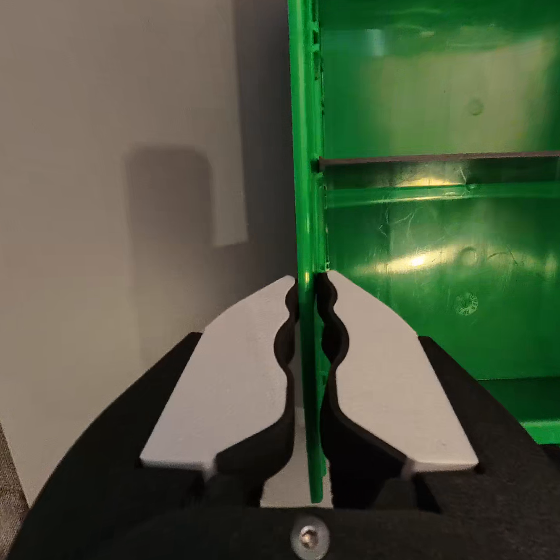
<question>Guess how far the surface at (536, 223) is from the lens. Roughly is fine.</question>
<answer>About 8 in.</answer>
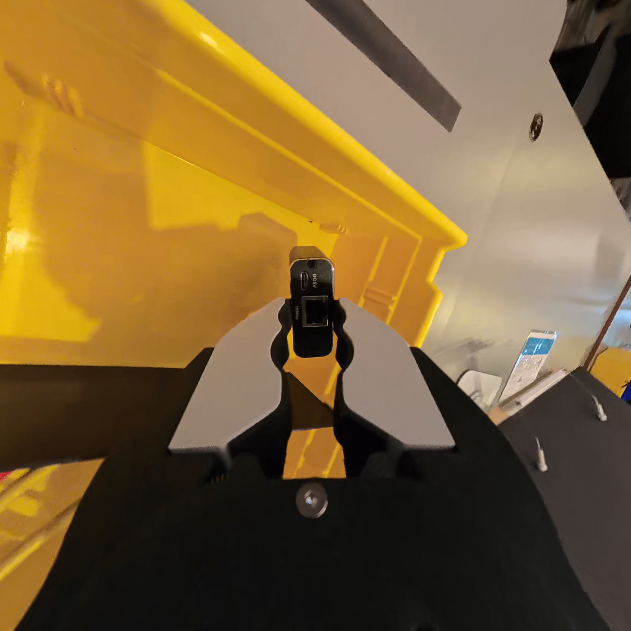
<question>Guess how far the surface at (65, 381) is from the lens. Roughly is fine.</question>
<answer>About 5 in.</answer>
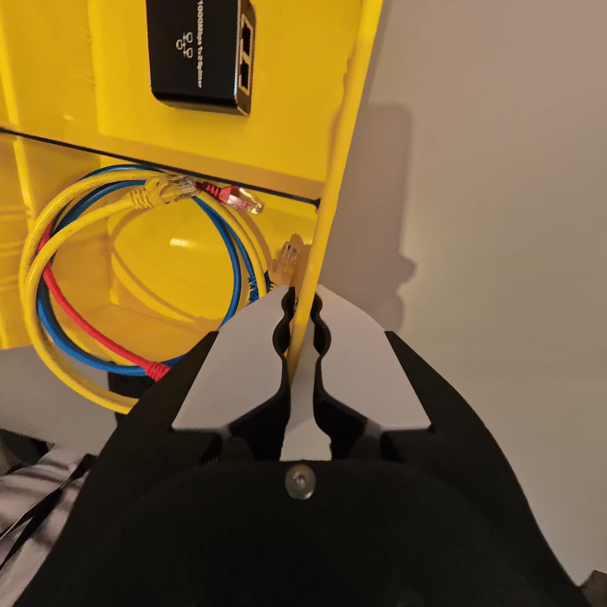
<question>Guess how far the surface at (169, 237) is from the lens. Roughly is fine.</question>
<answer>About 8 in.</answer>
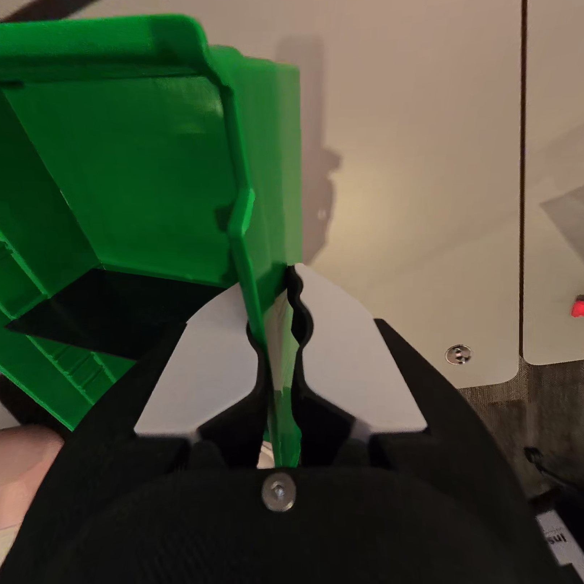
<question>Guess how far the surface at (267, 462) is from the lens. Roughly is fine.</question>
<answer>About 16 in.</answer>
